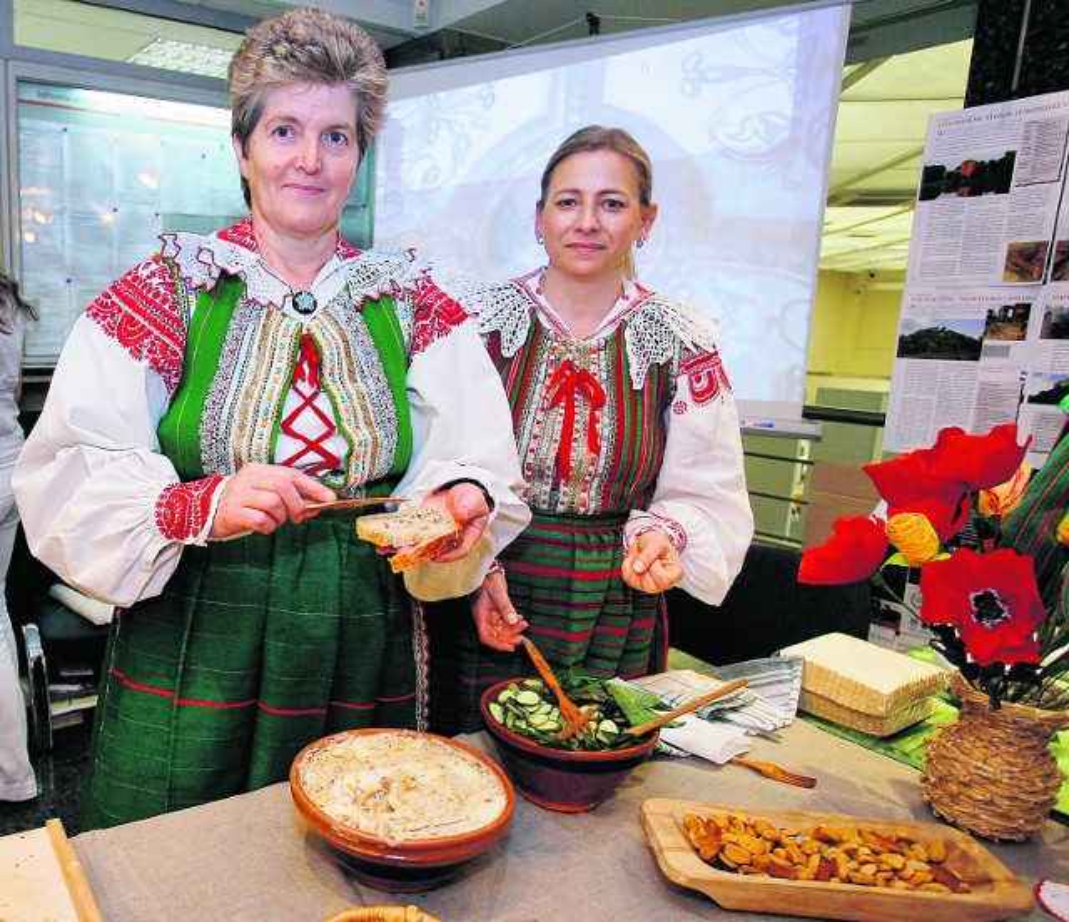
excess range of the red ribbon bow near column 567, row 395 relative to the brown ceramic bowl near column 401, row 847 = 0.7m
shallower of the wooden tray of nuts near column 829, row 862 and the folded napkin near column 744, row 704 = The wooden tray of nuts
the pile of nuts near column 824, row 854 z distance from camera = 1.2m
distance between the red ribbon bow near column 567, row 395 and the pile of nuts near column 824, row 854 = 0.8m
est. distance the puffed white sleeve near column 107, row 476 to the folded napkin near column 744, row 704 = 0.9m
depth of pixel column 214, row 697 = 1.5m
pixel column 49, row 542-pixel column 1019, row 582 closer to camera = Pixel column 1019, row 582
